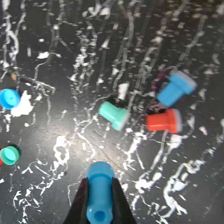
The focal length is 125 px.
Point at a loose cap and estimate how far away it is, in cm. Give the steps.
Location: (8, 99)
Opposite edges: (9, 89), (9, 109)
Span in the image = 109 - 89 = 20 px
True span: about 2.8 cm
Distance = focal length * true span / span in the image = 125 * 2.8 / 20 = 17.5 cm
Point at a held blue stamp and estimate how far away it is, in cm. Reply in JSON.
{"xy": [98, 191], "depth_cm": 7.8}
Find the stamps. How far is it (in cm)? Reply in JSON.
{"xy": [163, 119], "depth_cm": 14.2}
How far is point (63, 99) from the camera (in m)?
0.173
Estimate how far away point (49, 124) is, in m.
0.182
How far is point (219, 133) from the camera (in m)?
0.156
